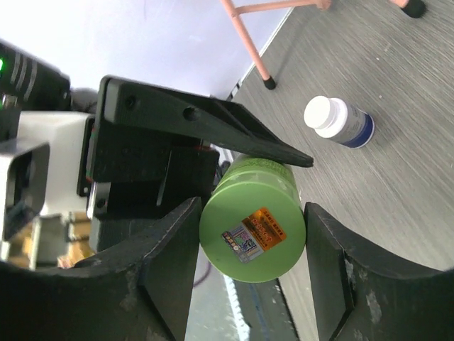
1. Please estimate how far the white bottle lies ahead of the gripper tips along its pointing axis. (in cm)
19.0
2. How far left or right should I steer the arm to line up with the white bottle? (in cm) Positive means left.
-10.2
